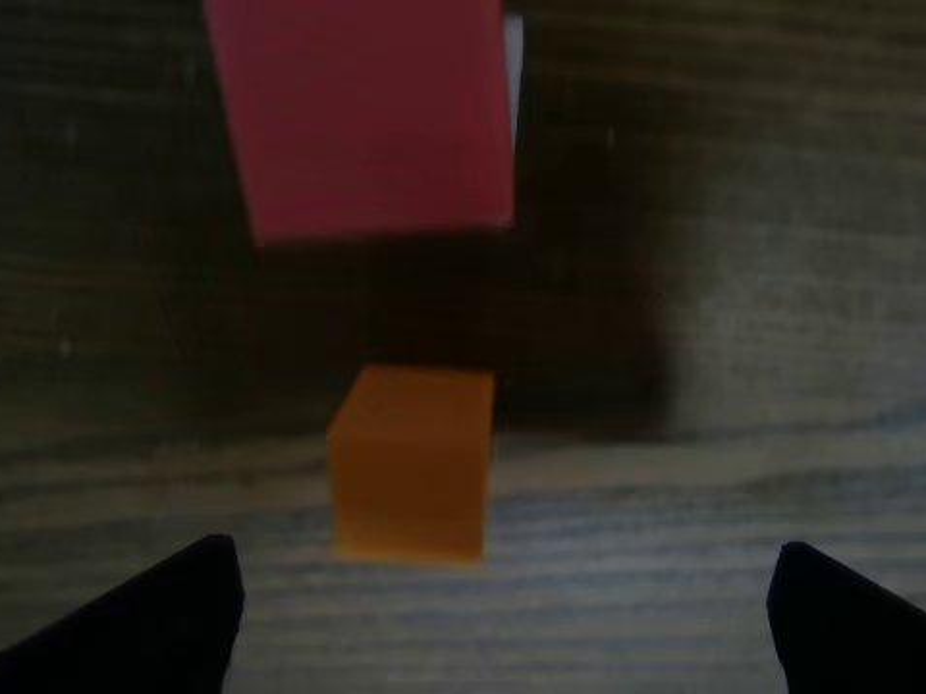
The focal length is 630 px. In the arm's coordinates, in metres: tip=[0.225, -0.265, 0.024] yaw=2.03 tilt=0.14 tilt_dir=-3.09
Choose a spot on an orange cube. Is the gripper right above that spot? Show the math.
Orange cube: at (411, 463)
Going straight down, the gripper lands at: (500, 462)
Gap right in the picture ≈ -0.013 m
Gap up in the picture ≈ 0.016 m
Picture right, in the arm's axes = (cos(yaw), sin(yaw)) = (cos(2.03), sin(2.03)) = (-0.443, 0.896)
Picture up, in the arm's axes = (-sin(yaw), cos(yaw)) = (-0.896, -0.443)
Move = gap right × picture right + gap up × picture up = -0.013 × (-0.443, 0.896) + 0.016 × (-0.896, -0.443) = (-0.009, -0.019) m
Target = tip + move = (0.225, -0.265) + (-0.009, -0.019) = (0.216, -0.284) m
Distance to move = √((-0.009)² + (-0.019)²) = 0.021 m
Lined up (within 0.02 m)? 0.021 ≥ 0.02, so no
